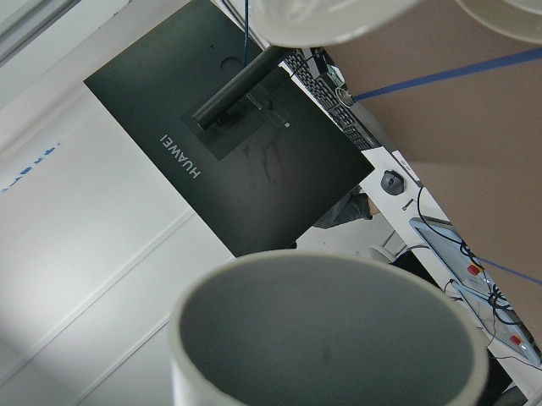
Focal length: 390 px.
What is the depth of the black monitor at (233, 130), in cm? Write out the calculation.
Real span ≈ 52.8 cm
Edge pixels: (147, 33), (314, 222)
Span in pixels = sqrt((314 - 147)^2 + (222 - 33)^2) = 252 px
Depth = focal length * real span / span in pixels = 390 * 52.8 / 252 = 81.7 cm
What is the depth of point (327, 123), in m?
0.766
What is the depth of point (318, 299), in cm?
15.4
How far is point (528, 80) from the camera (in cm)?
36.2
